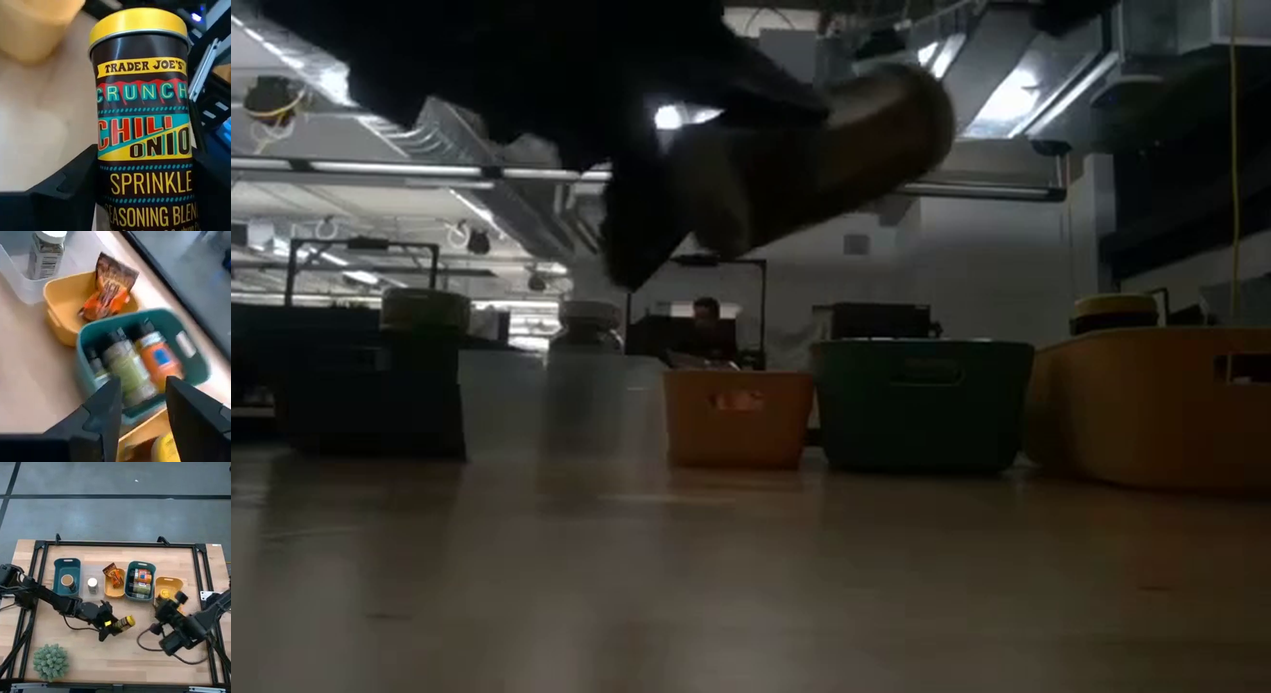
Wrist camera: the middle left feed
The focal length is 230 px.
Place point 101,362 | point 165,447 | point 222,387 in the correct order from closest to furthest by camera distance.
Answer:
point 165,447 → point 101,362 → point 222,387

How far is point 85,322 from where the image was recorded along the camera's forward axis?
41.6cm

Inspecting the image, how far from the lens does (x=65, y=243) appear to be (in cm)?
49.5

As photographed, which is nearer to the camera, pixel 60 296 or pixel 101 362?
pixel 101 362

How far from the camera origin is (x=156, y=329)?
0.428 metres

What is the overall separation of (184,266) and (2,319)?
244.4cm

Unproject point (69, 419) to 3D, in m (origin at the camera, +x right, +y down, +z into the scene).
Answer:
(-0.013, 0.021, 0.066)

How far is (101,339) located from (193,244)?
9.635 ft

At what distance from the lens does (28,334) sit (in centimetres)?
37.0

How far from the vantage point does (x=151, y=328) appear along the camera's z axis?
372 mm

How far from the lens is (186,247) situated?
2.714 meters

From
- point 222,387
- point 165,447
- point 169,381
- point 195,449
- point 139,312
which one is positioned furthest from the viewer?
point 222,387

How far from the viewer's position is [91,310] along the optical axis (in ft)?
1.292

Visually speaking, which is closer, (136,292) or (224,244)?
(136,292)

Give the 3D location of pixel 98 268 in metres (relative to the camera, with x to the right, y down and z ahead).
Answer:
(-0.029, -0.137, 0.405)

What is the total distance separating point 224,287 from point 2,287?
2.691 meters

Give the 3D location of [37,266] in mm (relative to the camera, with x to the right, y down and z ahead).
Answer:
(-127, -131, 380)

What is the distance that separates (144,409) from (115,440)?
0.731 feet

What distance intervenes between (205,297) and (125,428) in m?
2.299

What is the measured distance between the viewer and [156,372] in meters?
0.349

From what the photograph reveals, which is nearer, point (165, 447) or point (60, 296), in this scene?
point (165, 447)

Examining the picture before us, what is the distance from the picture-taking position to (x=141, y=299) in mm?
520

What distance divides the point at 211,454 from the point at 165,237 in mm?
2926
